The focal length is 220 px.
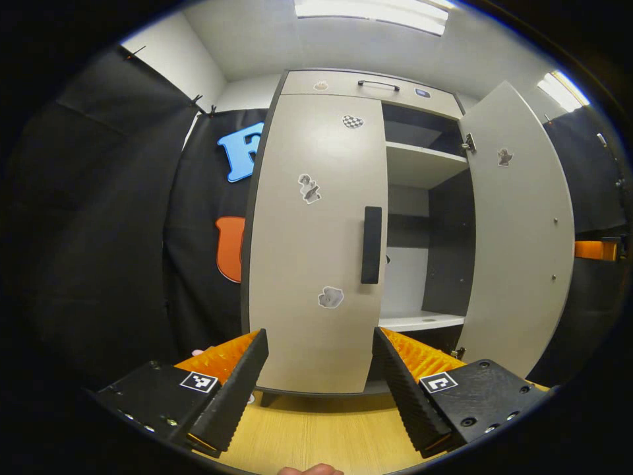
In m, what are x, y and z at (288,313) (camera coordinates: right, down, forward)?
(-0.053, 0.159, 0.367)

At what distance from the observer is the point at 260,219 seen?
0.380 m

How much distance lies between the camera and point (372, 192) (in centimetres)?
38.1

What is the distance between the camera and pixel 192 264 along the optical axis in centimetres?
76.6

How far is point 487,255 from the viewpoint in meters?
0.350

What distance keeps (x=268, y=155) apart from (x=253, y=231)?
6.97 inches

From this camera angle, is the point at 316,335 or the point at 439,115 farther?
the point at 439,115

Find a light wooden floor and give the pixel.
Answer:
(315, 436)

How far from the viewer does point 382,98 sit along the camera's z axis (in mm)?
401

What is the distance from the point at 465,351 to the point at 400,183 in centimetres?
60.9

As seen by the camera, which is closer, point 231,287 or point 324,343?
point 324,343

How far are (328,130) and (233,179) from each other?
23.04 inches

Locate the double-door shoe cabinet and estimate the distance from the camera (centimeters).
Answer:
[367, 224], 34.4 centimeters

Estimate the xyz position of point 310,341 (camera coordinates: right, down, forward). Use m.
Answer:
(-0.014, 0.227, 0.361)

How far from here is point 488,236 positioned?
13.74 inches

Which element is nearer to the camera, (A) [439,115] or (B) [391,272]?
(A) [439,115]

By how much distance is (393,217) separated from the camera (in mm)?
681

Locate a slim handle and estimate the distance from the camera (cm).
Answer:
(378, 84), 40.4 cm

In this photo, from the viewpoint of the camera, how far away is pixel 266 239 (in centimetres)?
37.8

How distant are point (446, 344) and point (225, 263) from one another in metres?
0.841
